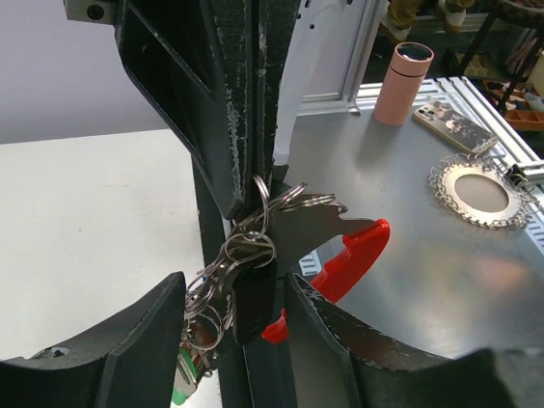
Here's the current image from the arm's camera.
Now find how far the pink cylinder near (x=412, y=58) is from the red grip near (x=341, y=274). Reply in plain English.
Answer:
A string stretched from the red grip near (x=341, y=274) to the pink cylinder near (x=412, y=58) would measure 609 mm.
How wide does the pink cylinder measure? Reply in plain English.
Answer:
A gripper closing on the pink cylinder needs an opening of about 61 mm.
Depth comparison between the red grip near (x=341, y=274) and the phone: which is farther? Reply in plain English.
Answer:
Between the red grip near (x=341, y=274) and the phone, the more distant from the lens is the phone.
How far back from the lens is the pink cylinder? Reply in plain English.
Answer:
The distance from the camera to the pink cylinder comes out to 640 mm.
